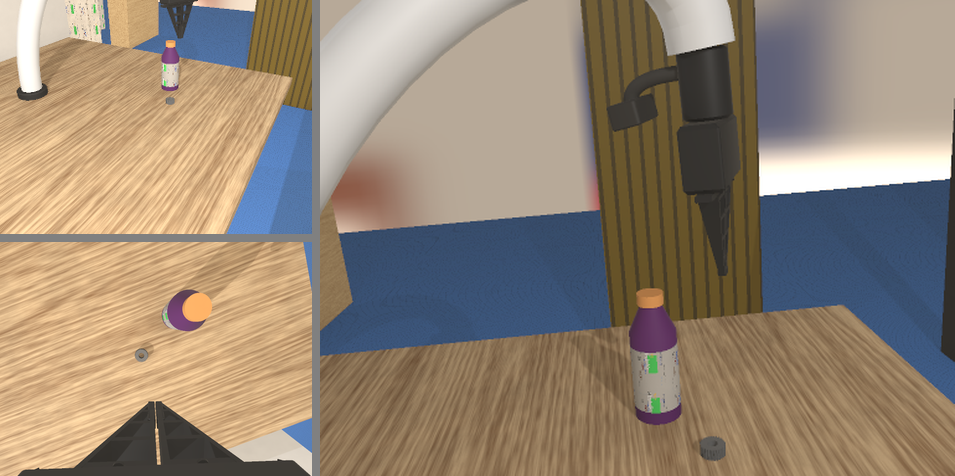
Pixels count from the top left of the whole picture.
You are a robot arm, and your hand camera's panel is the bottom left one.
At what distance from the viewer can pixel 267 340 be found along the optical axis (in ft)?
1.145

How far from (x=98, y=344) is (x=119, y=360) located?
0.052 meters

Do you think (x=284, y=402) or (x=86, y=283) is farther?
(x=284, y=402)

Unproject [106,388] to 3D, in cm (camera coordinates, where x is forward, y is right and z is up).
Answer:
(35.2, -10.3, -6.2)

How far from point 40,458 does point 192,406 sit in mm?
359

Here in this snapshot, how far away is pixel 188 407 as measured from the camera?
37.0 cm

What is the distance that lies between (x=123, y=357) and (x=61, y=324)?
0.433ft

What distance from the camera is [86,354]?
0.336m

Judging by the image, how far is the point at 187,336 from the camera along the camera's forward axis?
1.113 ft

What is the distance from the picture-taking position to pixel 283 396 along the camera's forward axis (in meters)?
0.377

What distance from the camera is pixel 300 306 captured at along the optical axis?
0.338m

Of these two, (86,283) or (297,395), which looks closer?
(86,283)

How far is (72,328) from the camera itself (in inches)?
12.79

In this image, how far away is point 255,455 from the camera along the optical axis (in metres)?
0.599

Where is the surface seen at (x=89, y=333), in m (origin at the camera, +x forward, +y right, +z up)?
(0.328, -0.129, 0.050)

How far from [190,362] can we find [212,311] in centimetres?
11.1

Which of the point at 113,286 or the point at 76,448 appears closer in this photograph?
the point at 113,286

